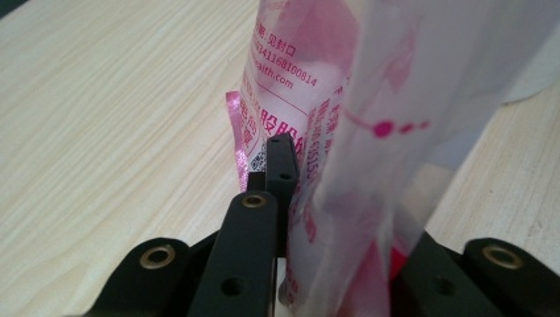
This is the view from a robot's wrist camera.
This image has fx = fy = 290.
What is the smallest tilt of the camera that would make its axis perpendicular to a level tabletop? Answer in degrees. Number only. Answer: 33
